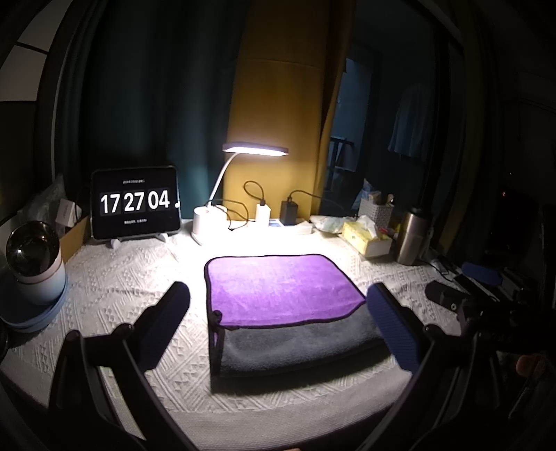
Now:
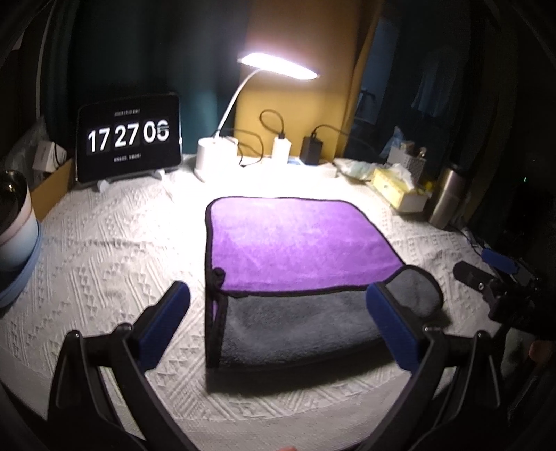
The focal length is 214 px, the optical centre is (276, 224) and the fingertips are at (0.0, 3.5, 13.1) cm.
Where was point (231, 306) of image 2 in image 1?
[227, 335]
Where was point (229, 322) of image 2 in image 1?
[226, 345]
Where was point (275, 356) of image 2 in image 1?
[258, 365]
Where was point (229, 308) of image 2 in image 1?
[226, 336]
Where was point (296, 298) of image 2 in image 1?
[275, 329]
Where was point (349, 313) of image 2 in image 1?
[315, 338]
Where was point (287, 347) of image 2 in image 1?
[267, 360]
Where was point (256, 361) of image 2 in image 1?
[245, 368]
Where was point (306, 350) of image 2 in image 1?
[281, 362]
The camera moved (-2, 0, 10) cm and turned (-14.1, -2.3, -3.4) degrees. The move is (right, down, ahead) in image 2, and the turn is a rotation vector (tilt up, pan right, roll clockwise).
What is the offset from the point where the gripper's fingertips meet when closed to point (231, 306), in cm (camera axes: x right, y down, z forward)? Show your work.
Match in image 1: (227, 335)
Lens distortion: too large to triangulate
Estimated depth ~ 20.1 cm
Right of the camera ~ -4.6 cm
Down from the camera ~ 8.3 cm
Offset = (right, down, depth) - fingertips = (-4.6, 8.3, 20.1) - (0.0, 3.5, 13.1) = (-4.6, 4.8, 7.0) cm
Between the fingers? no
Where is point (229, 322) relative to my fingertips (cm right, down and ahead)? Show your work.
Match in image 1: (226, 345)
Lens distortion: too large to triangulate
Estimated depth ~ 18.1 cm
Right of the camera ~ -4.4 cm
Down from the camera ~ 9.2 cm
Offset = (right, down, depth) - fingertips = (-4.4, 9.2, 18.1) - (0.0, 3.5, 13.1) = (-4.4, 5.7, 5.0) cm
Between the fingers? no
